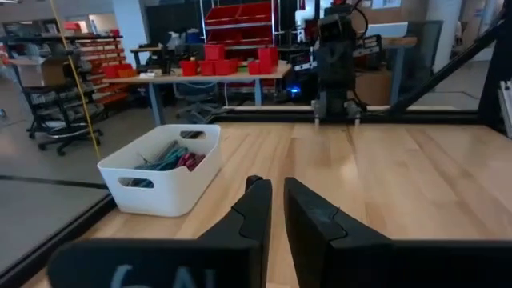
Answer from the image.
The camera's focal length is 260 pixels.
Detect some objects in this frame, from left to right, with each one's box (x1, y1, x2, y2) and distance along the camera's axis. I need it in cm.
cardboard box: [10, 57, 69, 87]; 276.9 cm
wooden workbench: [84, 123, 512, 288]; 44.3 cm
white plastic basket: [98, 125, 221, 217]; 37.2 cm
red plastic bin: [102, 65, 118, 78]; 258.5 cm
wooden workbench: [103, 62, 291, 126]; 281.3 cm
red plastic bin: [180, 61, 198, 77]; 232.0 cm
red plastic bin: [199, 61, 215, 76]; 225.1 cm
metal storage rack: [199, 0, 281, 50]; 336.6 cm
red plastic bin: [204, 45, 226, 61]; 220.6 cm
red plastic bin: [205, 5, 241, 26]; 354.3 cm
red plastic bin: [207, 30, 242, 46]; 360.2 cm
red plastic bin: [215, 60, 236, 75]; 222.1 cm
red plastic bin: [236, 2, 272, 23]; 340.2 cm
red plastic bin: [238, 26, 273, 46]; 348.7 cm
red plastic bin: [248, 61, 260, 75]; 214.3 cm
red plastic bin: [258, 47, 278, 66]; 208.8 cm
cardboard box: [356, 70, 392, 106]; 217.5 cm

